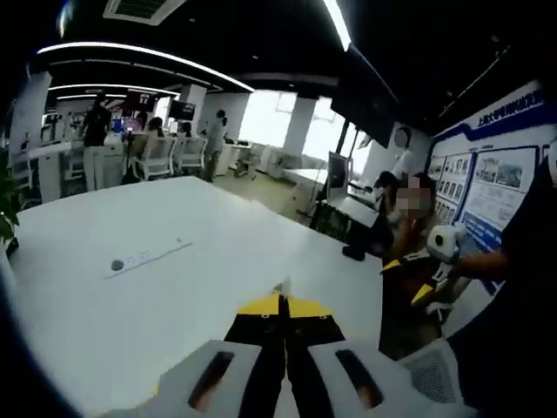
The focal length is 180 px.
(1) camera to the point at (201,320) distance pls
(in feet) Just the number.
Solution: 0.9
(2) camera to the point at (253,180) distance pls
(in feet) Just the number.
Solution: 15.0
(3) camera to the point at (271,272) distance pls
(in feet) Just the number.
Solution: 1.6
